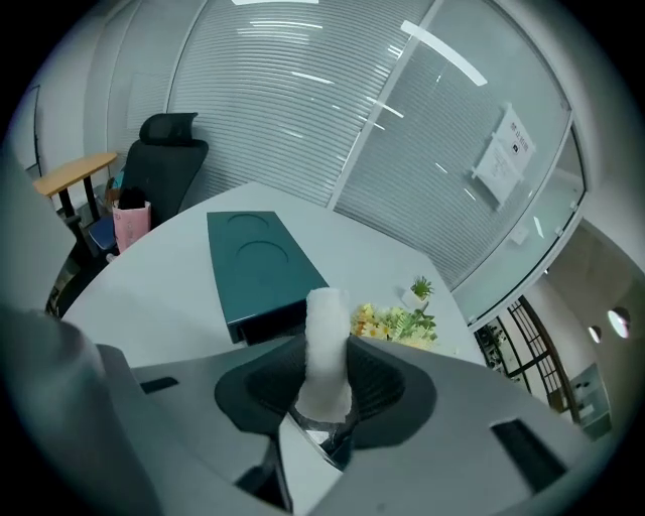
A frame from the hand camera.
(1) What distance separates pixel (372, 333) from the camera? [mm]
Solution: 233 mm
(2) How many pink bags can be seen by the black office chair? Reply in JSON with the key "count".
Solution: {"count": 1}
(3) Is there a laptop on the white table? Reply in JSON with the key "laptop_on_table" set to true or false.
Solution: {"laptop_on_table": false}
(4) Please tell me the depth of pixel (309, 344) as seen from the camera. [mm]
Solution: 100 mm
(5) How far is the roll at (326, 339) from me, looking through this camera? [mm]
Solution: 99 mm
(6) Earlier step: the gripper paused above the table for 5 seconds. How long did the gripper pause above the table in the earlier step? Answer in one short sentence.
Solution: The gripper paused for 5 seconds.
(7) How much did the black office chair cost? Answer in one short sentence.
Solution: I can't tell from the photo what the chair cost.
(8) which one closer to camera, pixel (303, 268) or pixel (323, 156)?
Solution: pixel (303, 268)
